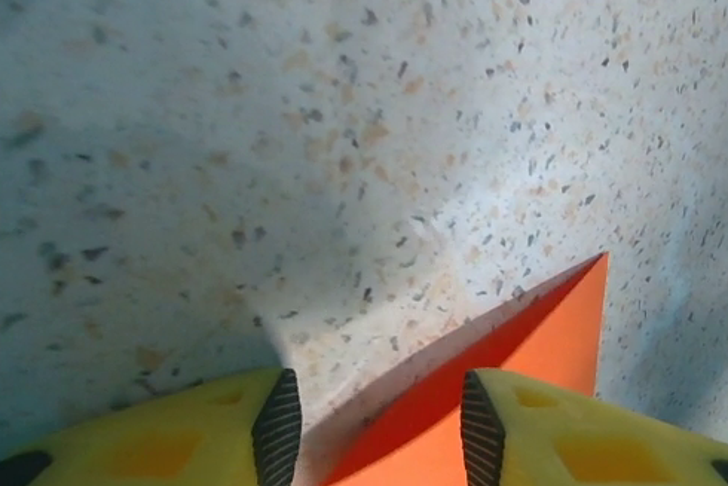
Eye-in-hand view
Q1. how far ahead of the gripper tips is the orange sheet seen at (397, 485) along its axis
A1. About 9 millimeters.

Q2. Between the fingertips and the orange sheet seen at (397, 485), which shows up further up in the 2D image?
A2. The fingertips.

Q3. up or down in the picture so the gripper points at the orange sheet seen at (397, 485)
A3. Down.

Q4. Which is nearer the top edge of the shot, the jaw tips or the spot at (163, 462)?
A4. The jaw tips.

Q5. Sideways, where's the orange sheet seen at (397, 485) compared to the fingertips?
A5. Right by 4 millimeters.

